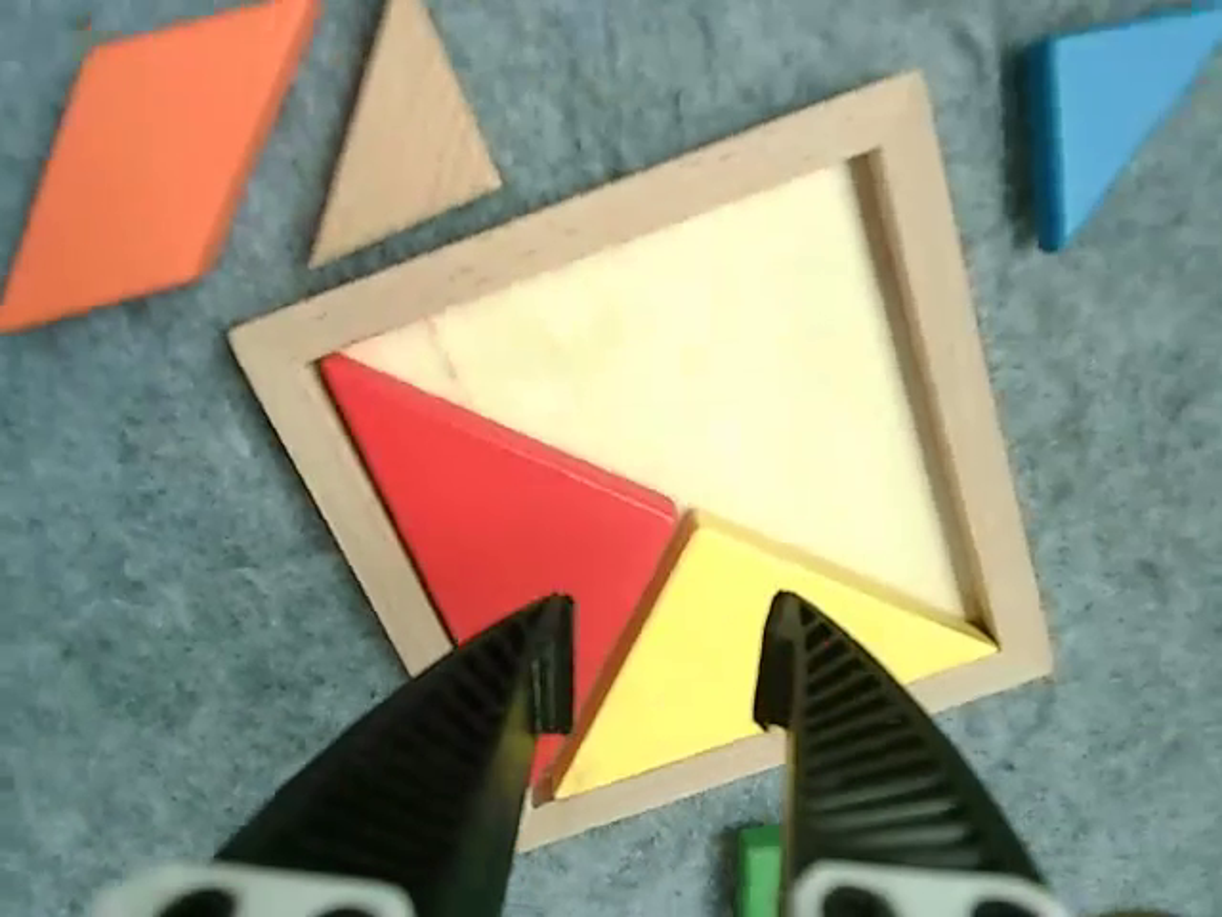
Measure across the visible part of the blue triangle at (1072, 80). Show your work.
Physical size ≈ 2.5 cm
Edges: (1027, 46), (1146, 136)
Size in pixels = √((1146 − 1027)² + (136 − 46)²) = 149 px
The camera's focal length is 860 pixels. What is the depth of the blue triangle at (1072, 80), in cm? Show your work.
Depth = focal length × physical size ÷ size in pixels = 860 × 2.5 ÷ 149 = 14.4 cm
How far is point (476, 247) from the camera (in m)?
0.140
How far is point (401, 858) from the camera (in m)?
0.079
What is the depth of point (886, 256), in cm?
15.0
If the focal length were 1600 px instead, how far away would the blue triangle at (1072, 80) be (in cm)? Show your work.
Depth = focal length × physical size ÷ size in pixels = 1600 × 2.5 ÷ 149 = 26.8 cm
